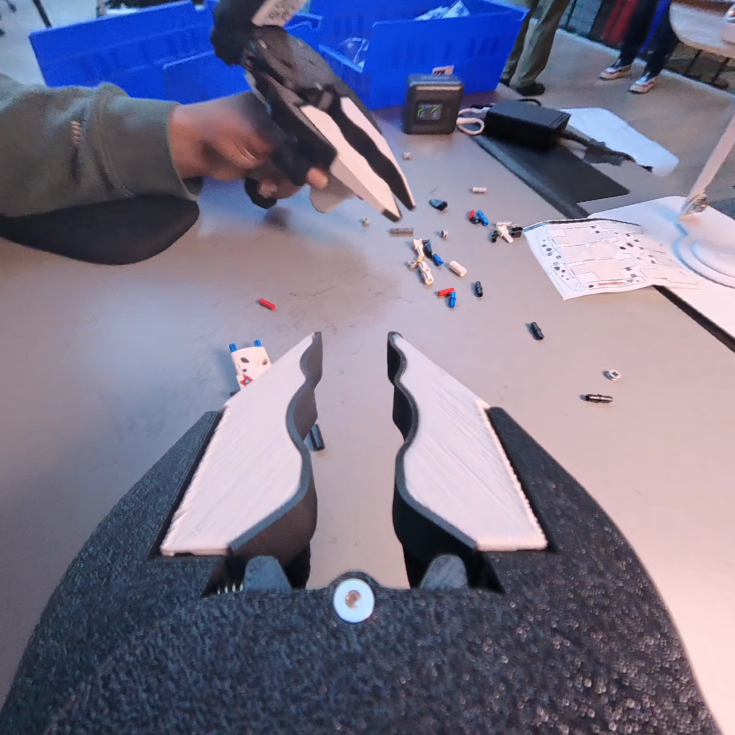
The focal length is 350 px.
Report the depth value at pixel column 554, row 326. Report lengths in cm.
29.7cm
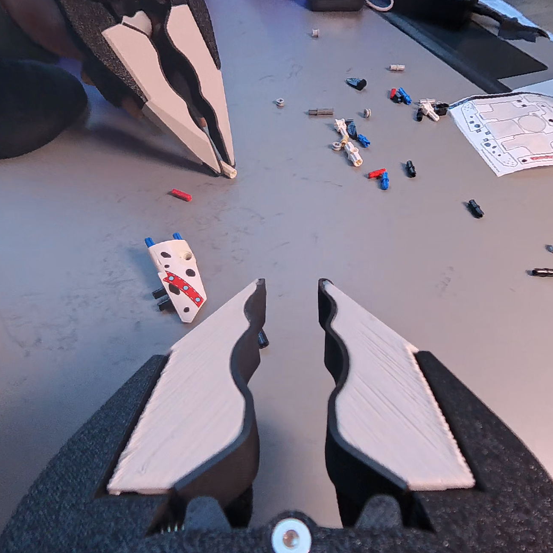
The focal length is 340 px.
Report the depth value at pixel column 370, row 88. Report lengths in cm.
37.9cm
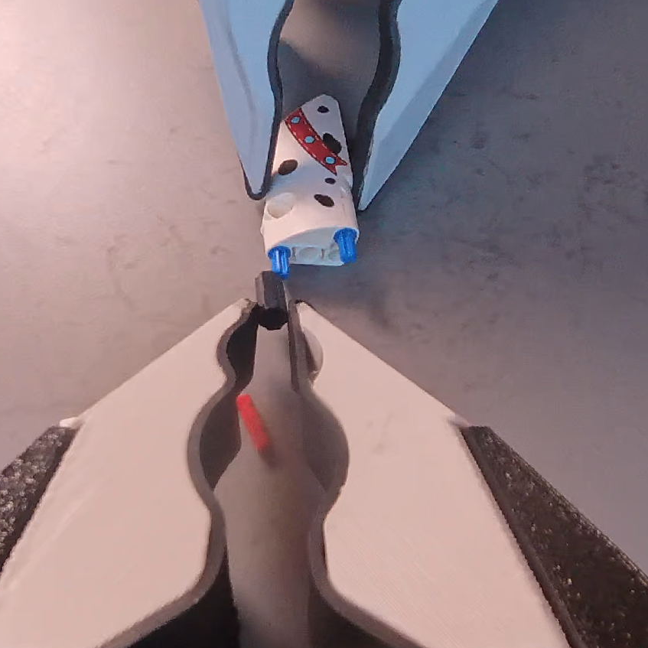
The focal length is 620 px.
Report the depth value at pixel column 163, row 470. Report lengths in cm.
8.6cm
